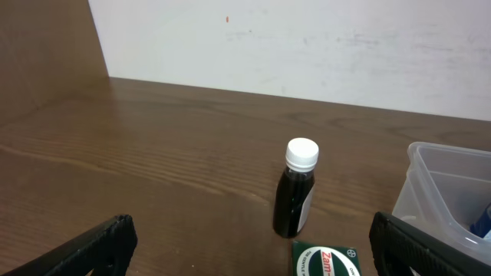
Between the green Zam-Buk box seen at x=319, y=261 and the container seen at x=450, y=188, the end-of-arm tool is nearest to the green Zam-Buk box.
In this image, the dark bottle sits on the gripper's right.
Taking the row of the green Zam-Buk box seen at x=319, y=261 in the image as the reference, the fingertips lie above it.
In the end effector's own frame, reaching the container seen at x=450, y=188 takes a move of 22.5 centimetres right, 9.8 centimetres down and 15.1 centimetres forward.
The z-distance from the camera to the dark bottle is 24.3 centimetres.
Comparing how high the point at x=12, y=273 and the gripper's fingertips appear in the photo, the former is lower.
